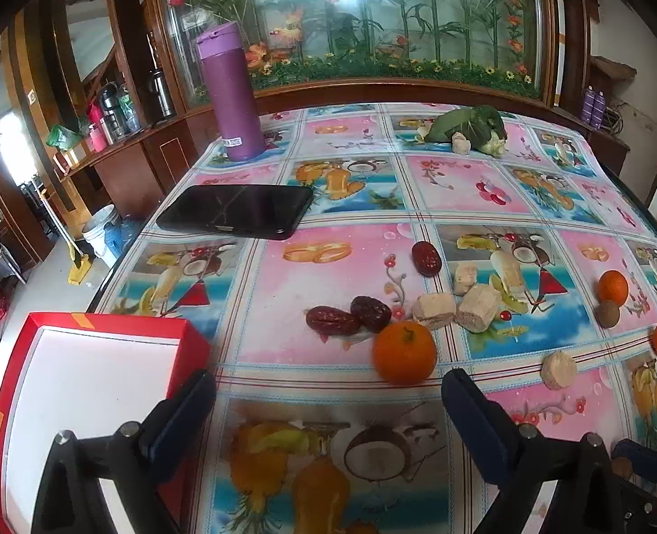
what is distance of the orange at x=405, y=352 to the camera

~126 millimeters

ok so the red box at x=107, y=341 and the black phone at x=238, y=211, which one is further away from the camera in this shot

the black phone

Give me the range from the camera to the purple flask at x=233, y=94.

~315 millimeters

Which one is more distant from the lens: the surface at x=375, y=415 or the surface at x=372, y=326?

the surface at x=372, y=326

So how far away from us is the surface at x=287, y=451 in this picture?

~119 millimeters

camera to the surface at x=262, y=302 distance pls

~191 millimeters

